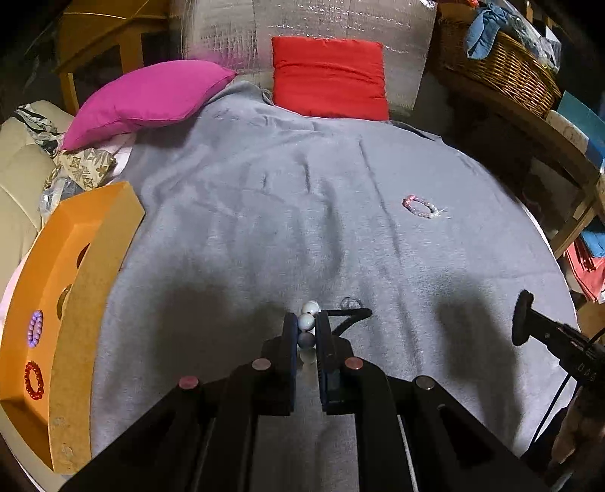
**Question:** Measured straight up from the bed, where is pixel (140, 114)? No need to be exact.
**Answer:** 12 cm

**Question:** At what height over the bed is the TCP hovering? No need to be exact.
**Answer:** 7 cm

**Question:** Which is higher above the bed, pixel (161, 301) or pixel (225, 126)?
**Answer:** Pixel (225, 126)

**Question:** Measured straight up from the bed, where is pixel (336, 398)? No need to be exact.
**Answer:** 12 cm

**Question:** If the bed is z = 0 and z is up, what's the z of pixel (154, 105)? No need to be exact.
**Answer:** 12 cm

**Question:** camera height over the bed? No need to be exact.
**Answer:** 19 cm

